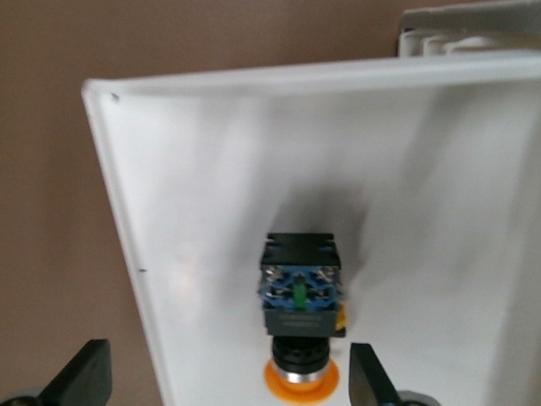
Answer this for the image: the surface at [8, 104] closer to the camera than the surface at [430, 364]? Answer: No.
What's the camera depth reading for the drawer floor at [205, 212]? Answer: 207 millimeters.
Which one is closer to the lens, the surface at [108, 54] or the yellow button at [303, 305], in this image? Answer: The yellow button at [303, 305].
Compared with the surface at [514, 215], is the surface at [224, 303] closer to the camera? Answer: No.
